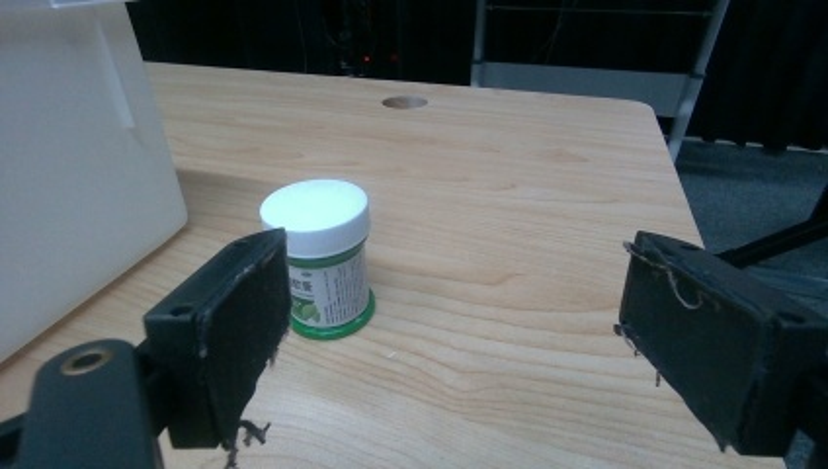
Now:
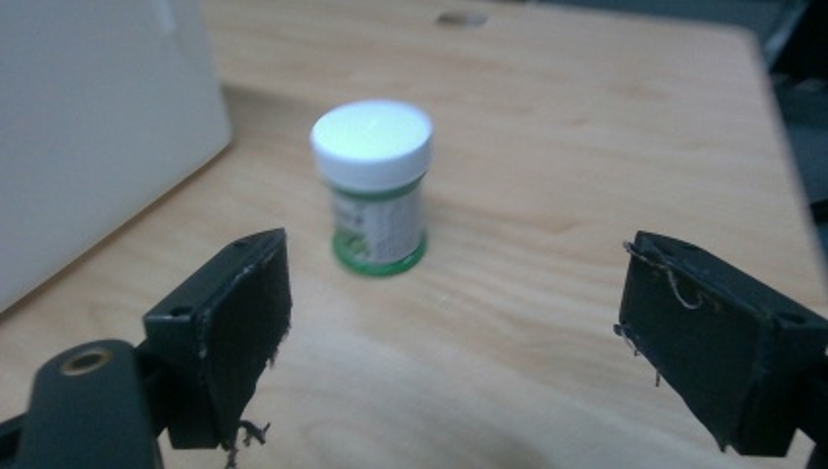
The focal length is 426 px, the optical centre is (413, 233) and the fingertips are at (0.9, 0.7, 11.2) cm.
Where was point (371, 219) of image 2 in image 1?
[317, 285]
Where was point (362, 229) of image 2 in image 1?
[309, 296]
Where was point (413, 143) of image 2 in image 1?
[353, 211]
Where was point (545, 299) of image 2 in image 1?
[485, 348]
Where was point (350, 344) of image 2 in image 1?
[302, 406]
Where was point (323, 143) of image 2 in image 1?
[270, 217]
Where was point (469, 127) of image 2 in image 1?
[412, 197]
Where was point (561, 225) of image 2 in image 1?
[498, 279]
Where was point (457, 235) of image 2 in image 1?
[402, 295]
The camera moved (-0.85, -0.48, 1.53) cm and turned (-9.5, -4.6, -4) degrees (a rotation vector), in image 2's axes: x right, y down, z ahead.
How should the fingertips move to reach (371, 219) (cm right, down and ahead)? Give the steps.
In image 1: (317, 285)
Lens distortion: small
Without the rotation = (317, 285) rotated by (9.5, 4.6, 4) degrees = (352, 208)
Shift in x = 352 - 371 = -19 px
Pixels from centre = 352 - 413 = -61 px
Depth = (focal length * move right - pixels from centre * move ahead) / shift = (426 * (-0.85) - (-61) * 1.53) / (-19) = (-362.1 - (-93.33)) / (-19) = -268.77 / (-19) = 14.1 cm
Right of the camera = (x - centre x) * depth / focal length = (371 - 413) * 14.1 / 426 = -1.4 cm
Down from the camera = (y - centre y) * depth / focal length = (219 - 233) * 14.1 / 426 = -0.5 cm
From the fingertips = (right, down, depth) - fingertips = (-1.4, -0.5, 14.1) - (0.9, 0.7, 11.2) = (-2.3, -1.2, 2.9) cm
Between the fingers? no
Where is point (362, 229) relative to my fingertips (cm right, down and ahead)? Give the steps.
In image 1: (309, 296)
Lens distortion: small
Without the rotation = (309, 296) rotated by (9.5, 4.6, 4) degrees = (344, 218)
Shift in x = 344 - 362 = -18 px
Pixels from centre = 344 - 413 = -69 px
Depth = (focal length * move right - pixels from centre * move ahead) / shift = (426 * (-0.85) - (-69) * 1.53) / (-18) = (-362.1 - (-105.57)) / (-18) = -256.53 / (-18) = 14.3 cm
Right of the camera = (x - centre x) * depth / focal length = (362 - 413) * 14.3 / 426 = -1.7 cm
Down from the camera = (y - centre y) * depth / focal length = (229 - 233) * 14.3 / 426 = -0.1 cm
From the fingertips = (right, down, depth) - fingertips = (-1.7, -0.1, 14.3) - (0.9, 0.7, 11.2) = (-2.6, -0.8, 3.1) cm
Between the fingers? no
